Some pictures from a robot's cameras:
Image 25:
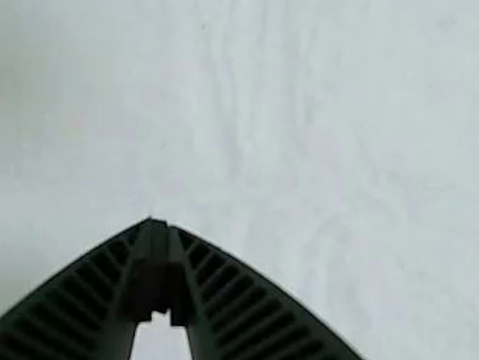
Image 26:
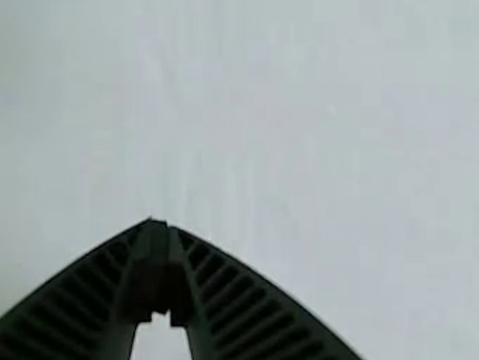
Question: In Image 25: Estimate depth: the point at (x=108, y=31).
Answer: 181 millimetres

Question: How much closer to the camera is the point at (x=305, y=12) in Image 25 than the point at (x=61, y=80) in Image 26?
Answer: 56 millimetres

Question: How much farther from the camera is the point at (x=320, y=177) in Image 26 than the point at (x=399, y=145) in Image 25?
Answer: 50 millimetres

